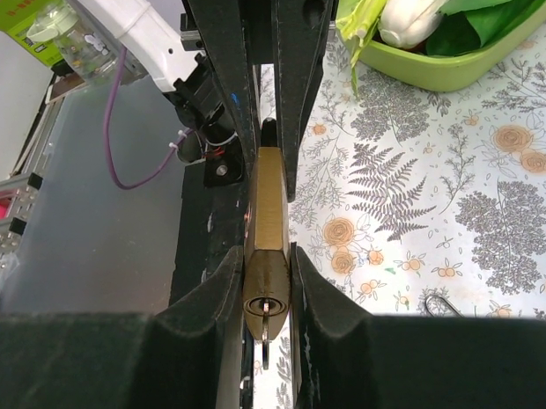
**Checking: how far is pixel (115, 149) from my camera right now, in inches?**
27.6in

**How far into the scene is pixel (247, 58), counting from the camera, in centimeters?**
13.6cm

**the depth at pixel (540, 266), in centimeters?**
34.6cm

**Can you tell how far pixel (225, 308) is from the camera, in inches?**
3.2in

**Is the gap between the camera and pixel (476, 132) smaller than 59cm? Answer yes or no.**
yes

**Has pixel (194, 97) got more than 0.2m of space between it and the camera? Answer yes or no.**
yes

